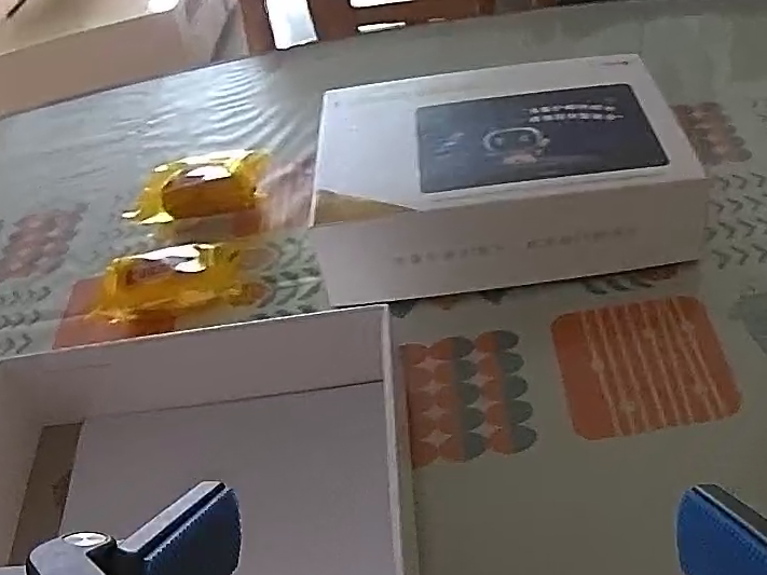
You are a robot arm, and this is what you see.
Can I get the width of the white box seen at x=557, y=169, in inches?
That'd be about 9.8 in.
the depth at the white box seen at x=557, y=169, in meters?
I'd estimate 0.503 m.
